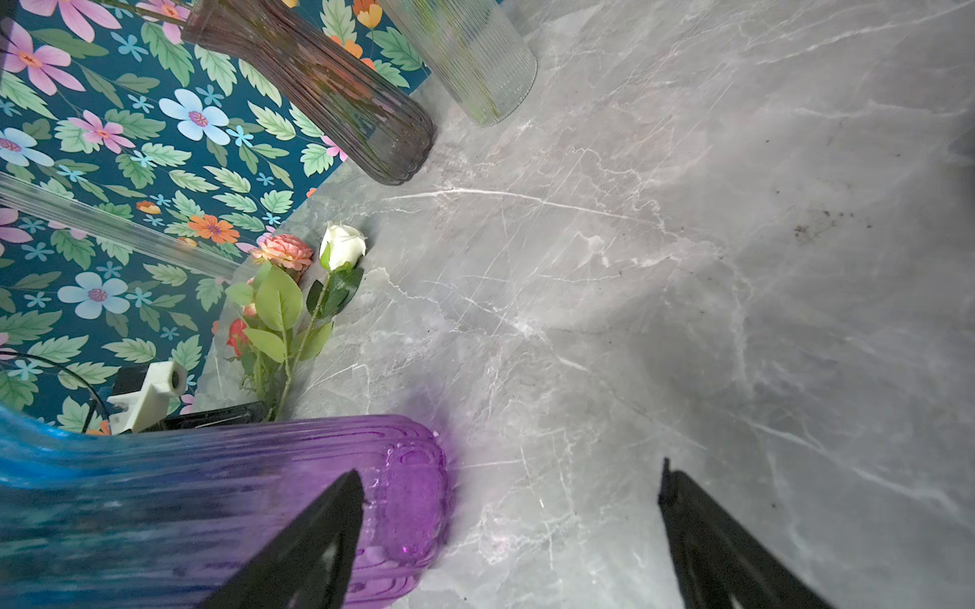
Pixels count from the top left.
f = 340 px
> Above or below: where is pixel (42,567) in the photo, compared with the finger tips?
below
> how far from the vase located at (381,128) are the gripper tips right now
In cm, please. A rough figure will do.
approx 38 centimetres
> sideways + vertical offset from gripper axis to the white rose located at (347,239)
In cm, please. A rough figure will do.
left 19 centimetres / down 4 centimetres
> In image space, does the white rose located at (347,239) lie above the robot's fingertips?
yes
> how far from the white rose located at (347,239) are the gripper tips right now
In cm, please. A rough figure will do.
approx 38 centimetres
